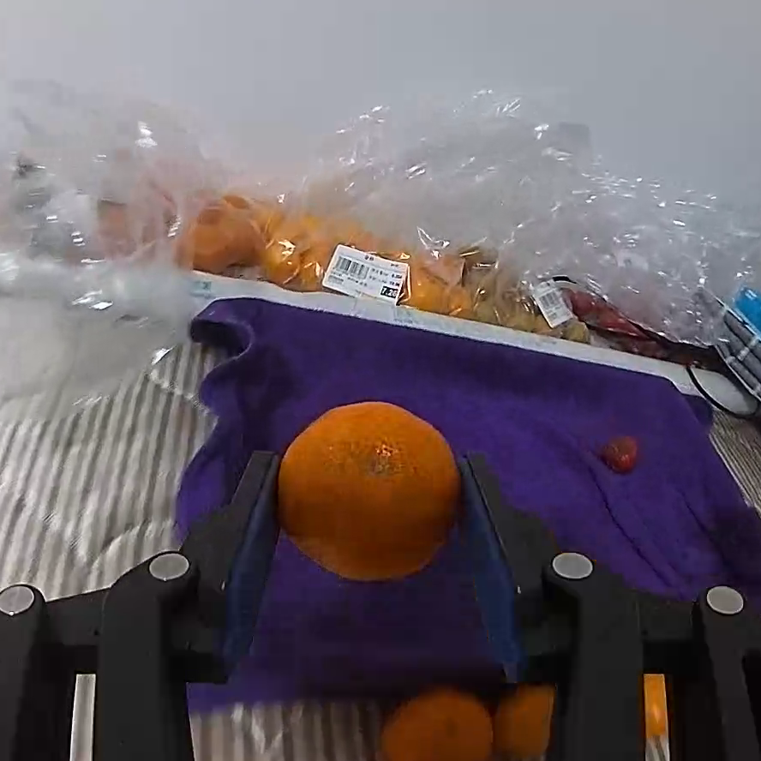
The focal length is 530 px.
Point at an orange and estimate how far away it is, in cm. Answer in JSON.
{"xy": [369, 477], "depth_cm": 10.3}
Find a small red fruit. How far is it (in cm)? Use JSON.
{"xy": [622, 450], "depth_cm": 31.2}
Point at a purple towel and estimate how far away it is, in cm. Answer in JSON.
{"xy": [674, 524], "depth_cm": 28.3}
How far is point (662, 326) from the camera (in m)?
0.414
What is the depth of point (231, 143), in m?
0.413
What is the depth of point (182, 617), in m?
0.069
